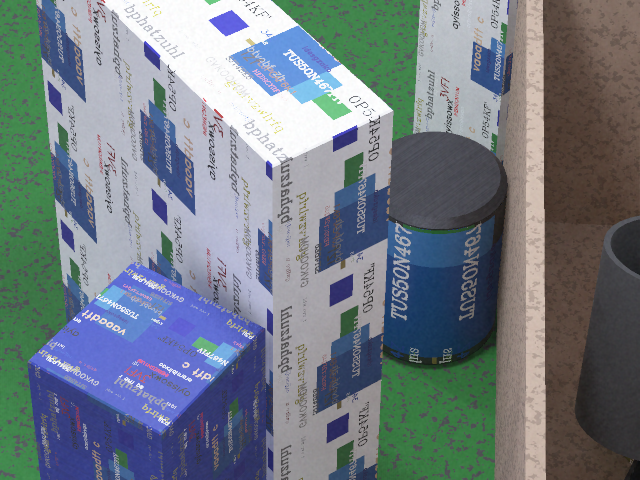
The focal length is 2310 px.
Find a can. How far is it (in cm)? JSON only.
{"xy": [442, 247], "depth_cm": 117.9}
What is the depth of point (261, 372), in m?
1.02
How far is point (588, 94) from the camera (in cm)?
125.4
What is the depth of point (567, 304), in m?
1.28
